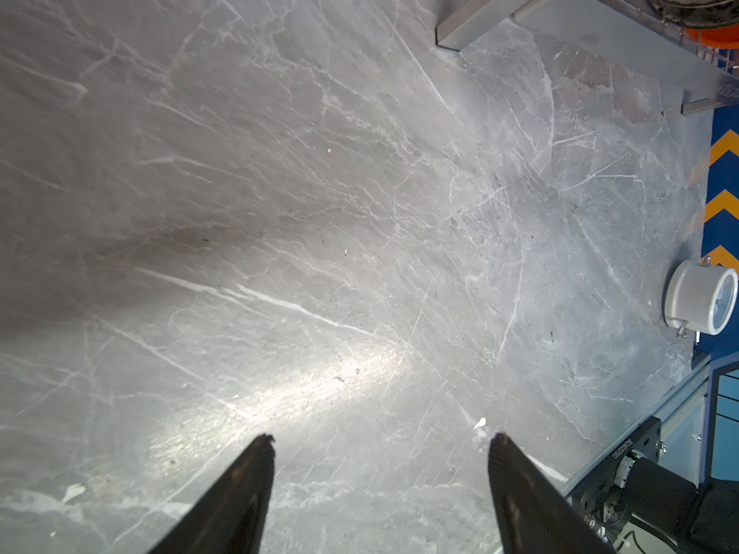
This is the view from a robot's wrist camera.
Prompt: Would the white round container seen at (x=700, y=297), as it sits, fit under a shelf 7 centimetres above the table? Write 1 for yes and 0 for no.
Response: 1

